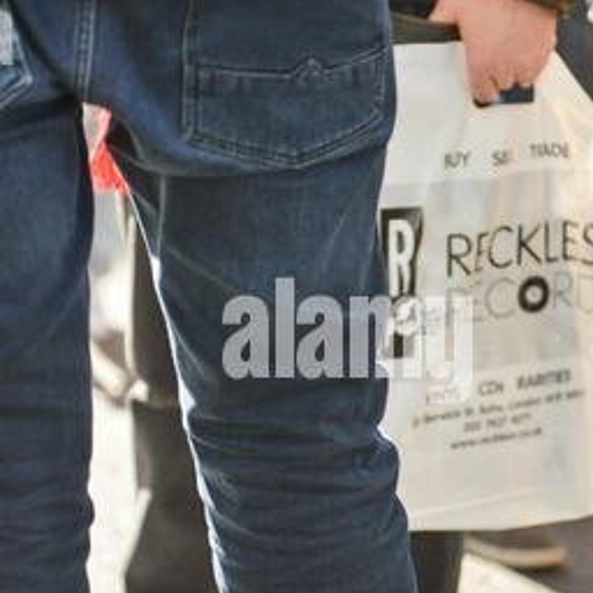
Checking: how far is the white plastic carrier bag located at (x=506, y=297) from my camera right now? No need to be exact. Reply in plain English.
That's 2.2 m.
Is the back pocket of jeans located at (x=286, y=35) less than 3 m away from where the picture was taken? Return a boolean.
True
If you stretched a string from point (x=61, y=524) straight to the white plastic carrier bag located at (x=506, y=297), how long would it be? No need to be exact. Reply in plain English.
0.6 m
